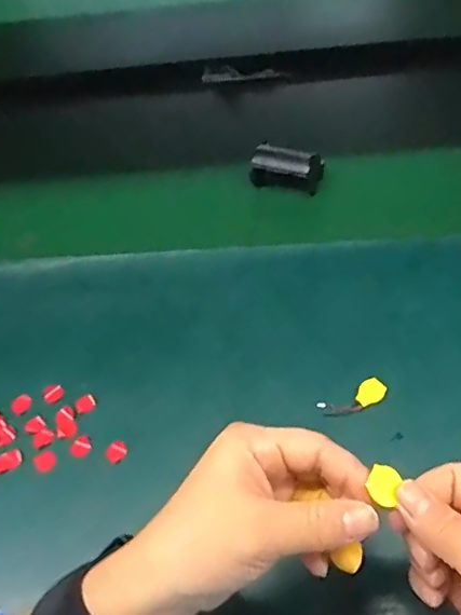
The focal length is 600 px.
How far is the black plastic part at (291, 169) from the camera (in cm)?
62.8
